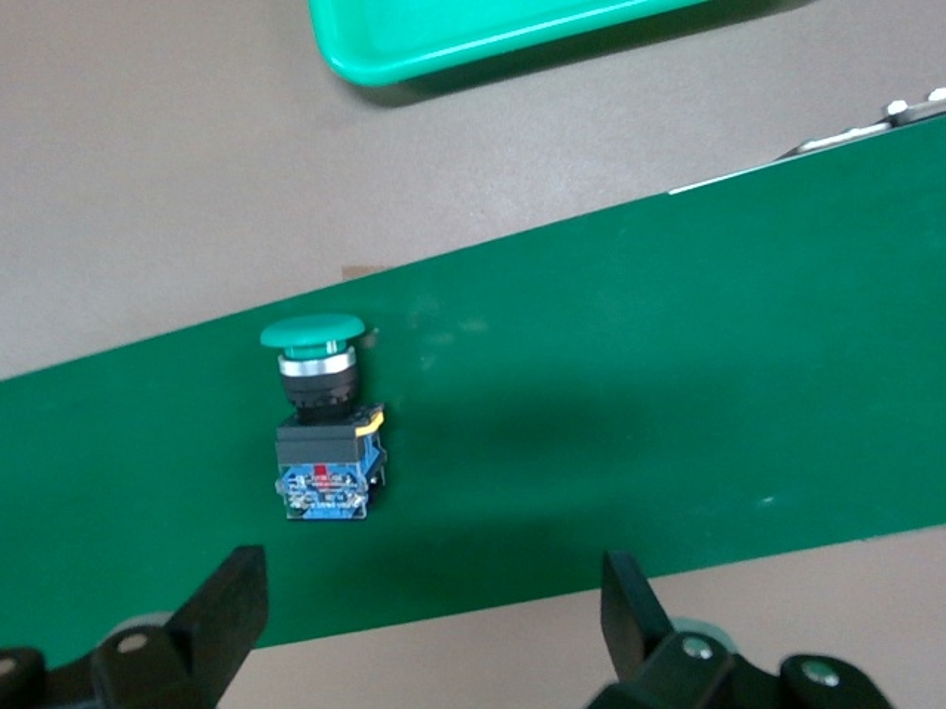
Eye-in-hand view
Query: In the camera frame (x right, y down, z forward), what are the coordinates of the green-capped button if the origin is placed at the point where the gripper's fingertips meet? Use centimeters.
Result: (-5.2, -6.8, 5.3)
